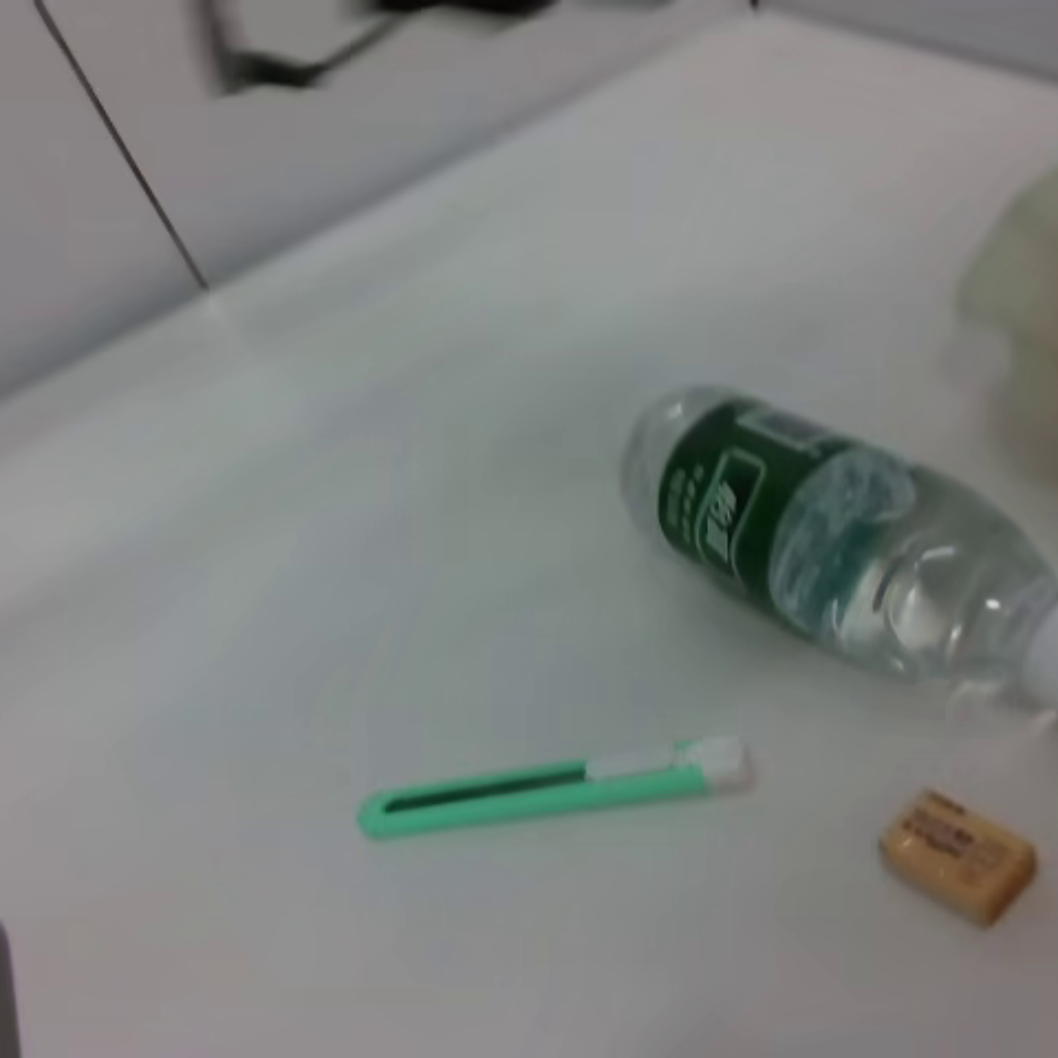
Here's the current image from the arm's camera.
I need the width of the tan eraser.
2.2 cm
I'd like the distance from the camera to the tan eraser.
33.7 cm
